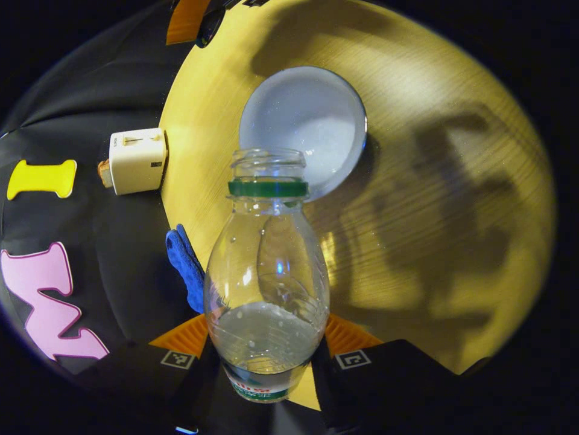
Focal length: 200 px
How far is the surface at (301, 272) from where the picture was taken? Answer in cm. Leave out the unit.
Answer:
7.8
What is the range offset of the surface at (239, 101) behind the surface at (216, 298)? Answer in cm. Leave out the unit.
Answer:
10.1
Length of the straight line joining the surface at (301, 272) and the surface at (239, 101)? Answer in cm. Leave out the unit.
Answer:
21.0
Is the surface at (415, 143) at a shallower depth than the surface at (253, 351)? Write 1 for yes and 0 for no.
Answer:
0
How big is the depth gap between the surface at (121, 194) and the surface at (233, 360)? Answer in cm. Leave out the unit.
Answer:
33.1
From the surface at (216, 298), how far is the surface at (233, 360)? Answer in cm. Leave out the unit.
Answer:
4.0
Estimate, in the real 3D scene, the distance from the surface at (121, 194) to the surface at (253, 351). Answer in cm. Leave out the unit.
Answer:
59.1
